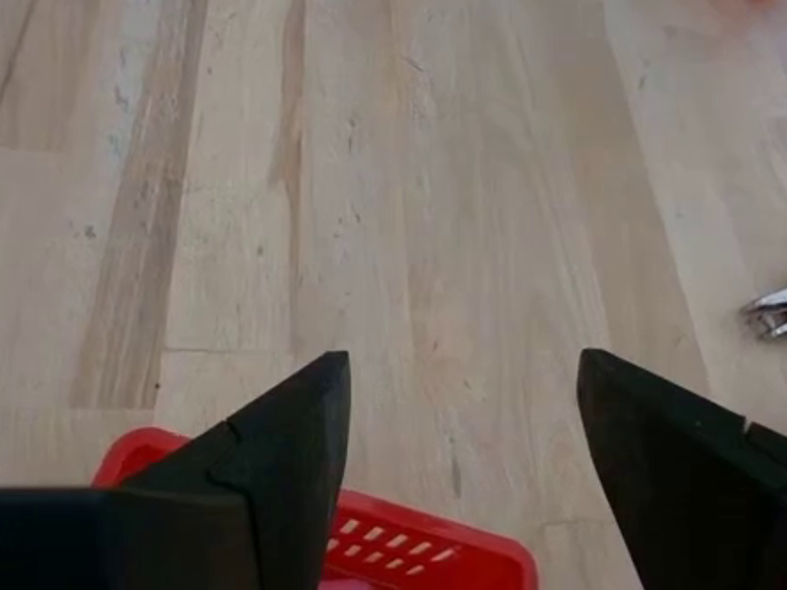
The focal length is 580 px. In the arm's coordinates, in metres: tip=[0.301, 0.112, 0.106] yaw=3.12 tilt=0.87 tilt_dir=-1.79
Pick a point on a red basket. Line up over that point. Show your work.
Red basket: pixel (403, 548)
Spot straight below the gripper: (368, 468)
Error right in the picture ≈ 0.005 m
Error up in the picture ≈ -0.027 m
Picture right, in the arm's axes = (cos(yaw), sin(yaw)) = (cos(3.12), sin(3.12)) = (-1.000, 0.022)
Picture up, in the arm's axes = (-sin(yaw), cos(yaw)) = (-0.022, -1.000)
Move = error right × picture right + error up × picture up = 0.005 × (-1.000, 0.022) + (-0.027) × (-0.022, -1.000) = (-0.004, 0.027) m
New position = tip + move = (0.301, 0.112) + (-0.004, 0.027) = (0.297, 0.139) m
Distance to move = √((-0.004)² + 0.027²) = 0.027 m
Already lined up (within 0.02 m)? 0.027 ≥ 0.02, so no
